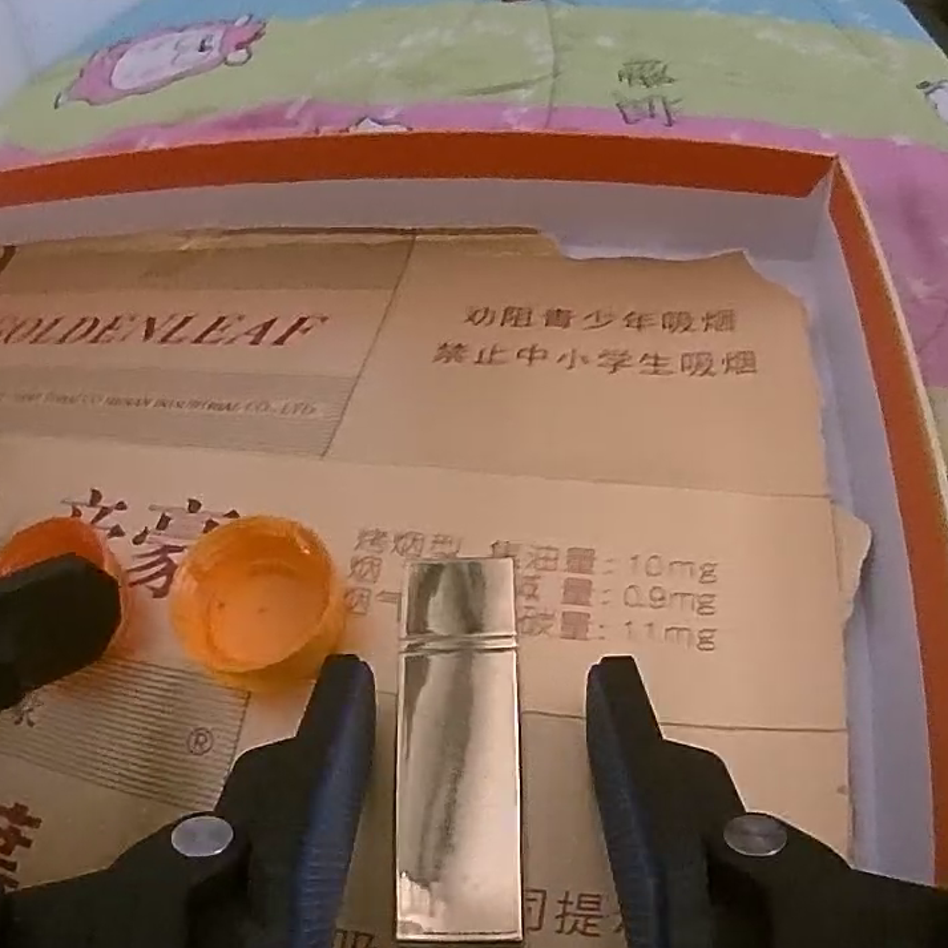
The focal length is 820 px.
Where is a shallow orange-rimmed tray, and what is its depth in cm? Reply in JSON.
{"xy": [892, 406], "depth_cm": 13.9}
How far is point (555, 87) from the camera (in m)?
0.286
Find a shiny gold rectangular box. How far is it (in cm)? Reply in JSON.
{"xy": [456, 745], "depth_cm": 11.1}
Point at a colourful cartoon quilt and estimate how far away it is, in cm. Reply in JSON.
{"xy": [541, 21], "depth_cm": 33.7}
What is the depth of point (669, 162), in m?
0.192
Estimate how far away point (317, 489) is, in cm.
16.2
